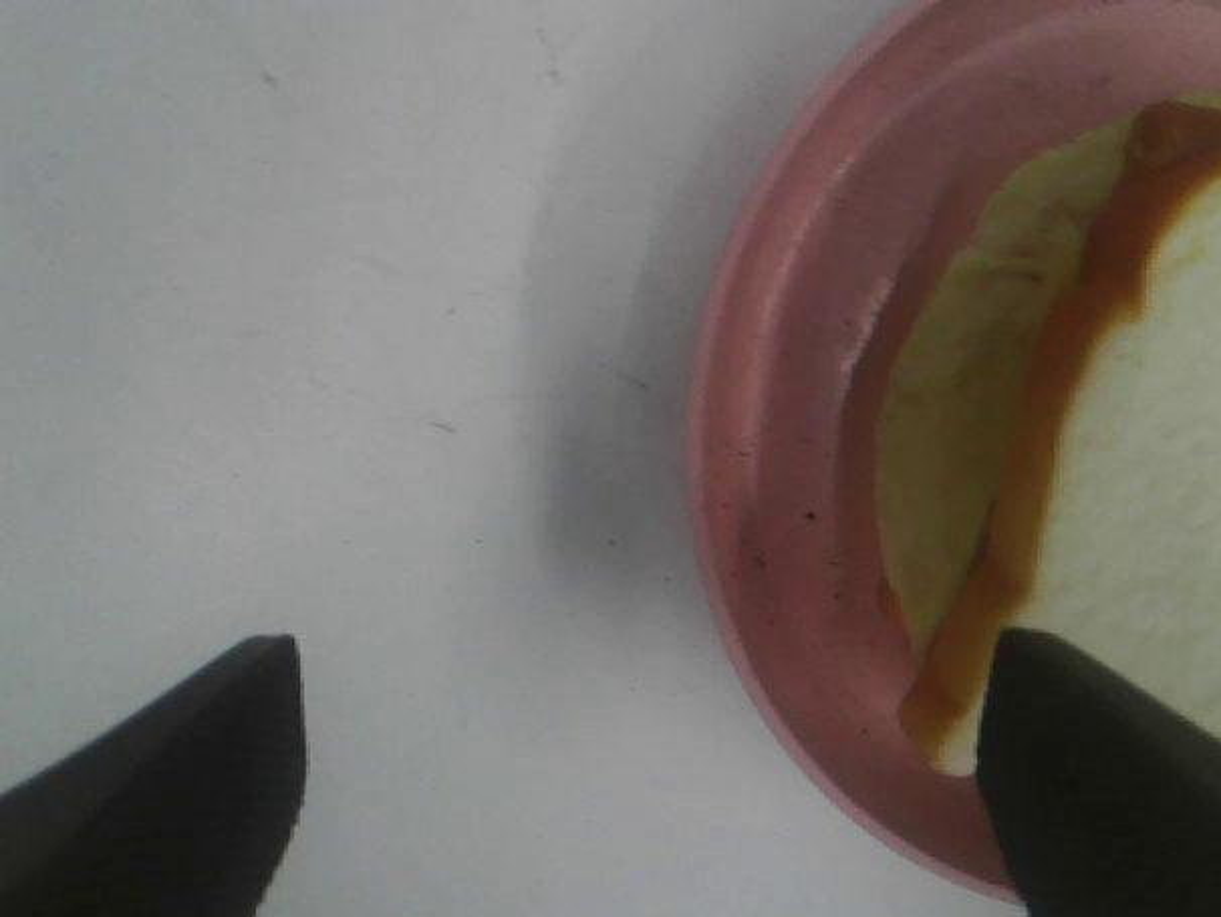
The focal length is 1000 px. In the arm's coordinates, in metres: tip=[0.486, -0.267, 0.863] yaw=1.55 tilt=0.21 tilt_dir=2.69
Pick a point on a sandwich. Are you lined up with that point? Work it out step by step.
Sandwich: at (1179, 383)
Where the gripper would land: (590, 495)
Offset right in the image ≈ 0.106 m
Offset up in the image ≈ 0.031 m
Image right, in the arm's axes = (cos(yaw), sin(yaw)) = (cos(1.55), sin(1.55)) = (0.021, 1.000)
Image up, in the arm's axes = (-sin(yaw), cos(yaw)) = (-1.000, 0.021)
Move = offset right · image right + offset up · image up = 0.106 · (0.021, 1.000) + 0.031 · (-1.000, 0.021) = (-0.029, 0.107) m
New position = tip + move = (0.486, -0.267) + (-0.029, 0.107) = (0.457, -0.160) m
Length of the move = √((-0.029)² + 0.107²) = 0.111 m
Lined up (within 0.02 m)? 0.111 ≥ 0.02, so no
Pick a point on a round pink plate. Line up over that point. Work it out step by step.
Round pink plate: at (776, 504)
Where the gripper would land: (590, 495)
Offset right in the image ≈ 0.042 m
Offset up in the image ≈ -0.002 m
Image right, in the arm's axes = (cos(yaw), sin(yaw)) = (cos(1.55), sin(1.55)) = (0.021, 1.000)
Image up, in the arm's axes = (-sin(yaw), cos(yaw)) = (-1.000, 0.021)
Move = offset right · image right + offset up · image up = 0.042 · (0.021, 1.000) + (-0.002) · (-1.000, 0.021) = (0.003, 0.042) m
New position = tip + move = (0.486, -0.267) + (0.003, 0.042) = (0.489, -0.225) m
Length of the move = √(0.003² + 0.042²) = 0.042 m
Lined up to begin with (within 0.02 m)? 0.042 ≥ 0.02, so no
